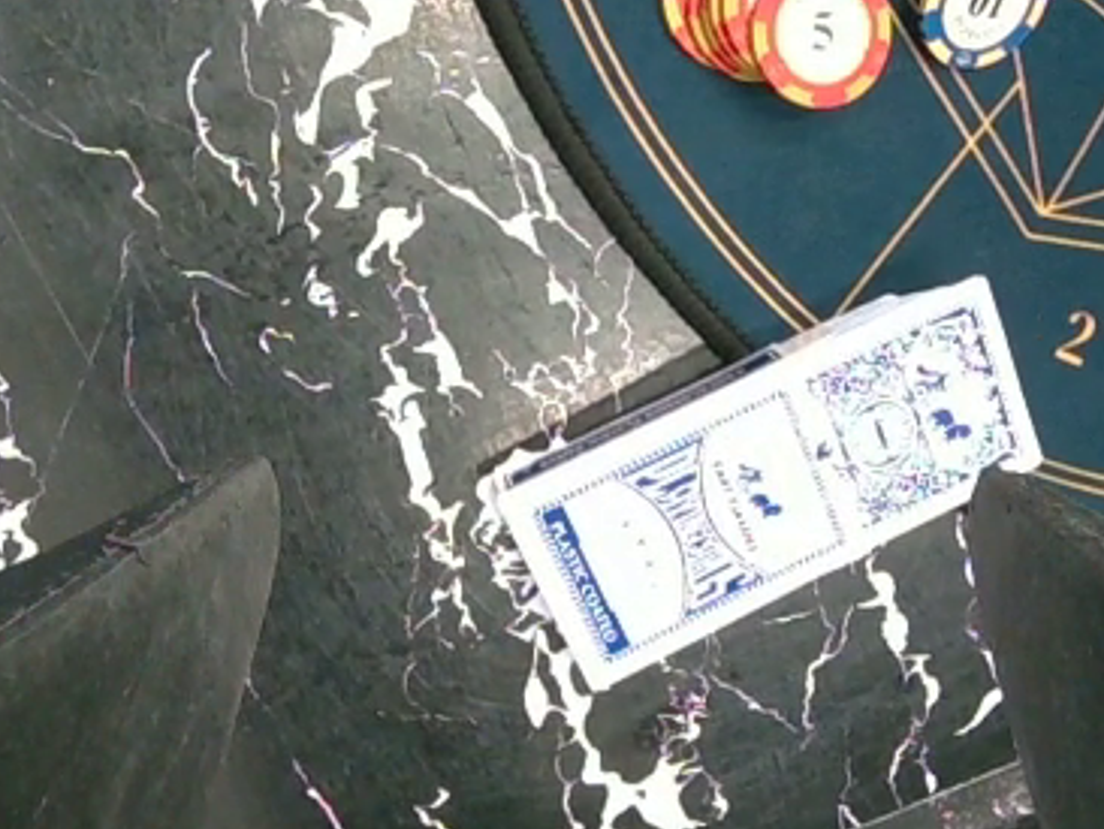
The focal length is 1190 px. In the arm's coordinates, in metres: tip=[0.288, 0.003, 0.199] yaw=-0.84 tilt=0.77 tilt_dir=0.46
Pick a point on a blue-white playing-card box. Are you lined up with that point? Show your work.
Blue-white playing-card box: at (761, 477)
Where the gripper would land, going straight down: (455, 324)
Offset right in the image ~ 0.082 m
Offset up in the image ~ -0.042 m
Image right, in the arm's axes = (cos(yaw), sin(yaw)) = (cos(-0.84), sin(-0.84)) = (0.667, -0.745)
Image up, in the arm's axes = (-sin(yaw), cos(yaw)) = (0.745, 0.667)
Move = offset right * image right + offset up * image up = 0.082 * (0.667, -0.745) + (-0.042) * (0.745, 0.667) = (0.023, -0.089) m
New position = tip + move = (0.288, 0.003) + (0.023, -0.089) = (0.311, -0.086) m
Length of the move = sqrt(0.023**2 + (-0.089)**2) = 0.092 m
Lined up (within 0.02 m)? 0.092 >= 0.02, so no
